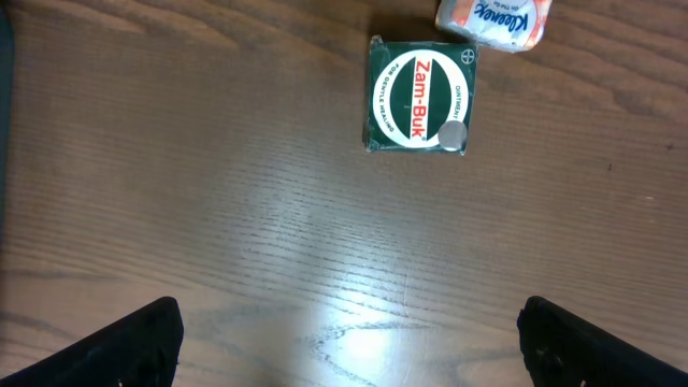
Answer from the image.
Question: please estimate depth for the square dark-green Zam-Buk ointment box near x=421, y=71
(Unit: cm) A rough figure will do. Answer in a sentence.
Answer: From the lens, the square dark-green Zam-Buk ointment box near x=421, y=71 is about 20 cm away.

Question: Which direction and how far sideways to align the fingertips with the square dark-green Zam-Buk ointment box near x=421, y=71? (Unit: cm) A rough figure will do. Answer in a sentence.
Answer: The side-to-side move that centers the gripper on the square dark-green Zam-Buk ointment box near x=421, y=71 is 4 cm right.

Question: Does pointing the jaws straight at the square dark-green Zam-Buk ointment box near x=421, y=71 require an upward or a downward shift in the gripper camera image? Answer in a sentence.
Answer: Per the wrist feed, pointing the jaws at the square dark-green Zam-Buk ointment box near x=421, y=71 needs a move up.

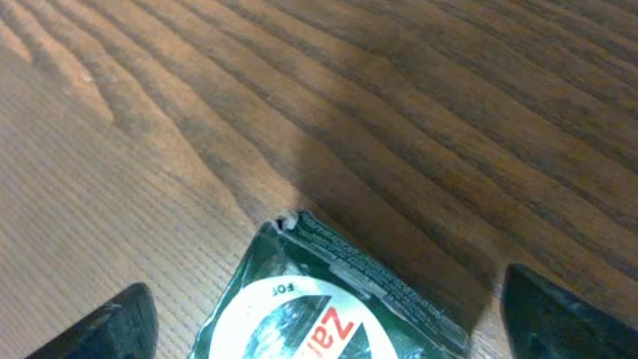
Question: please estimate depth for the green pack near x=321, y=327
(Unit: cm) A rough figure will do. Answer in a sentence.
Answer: From the lens, the green pack near x=321, y=327 is about 11 cm away.

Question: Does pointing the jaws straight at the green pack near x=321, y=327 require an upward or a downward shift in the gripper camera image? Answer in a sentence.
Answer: Per the wrist feed, pointing the jaws at the green pack near x=321, y=327 needs a move down.

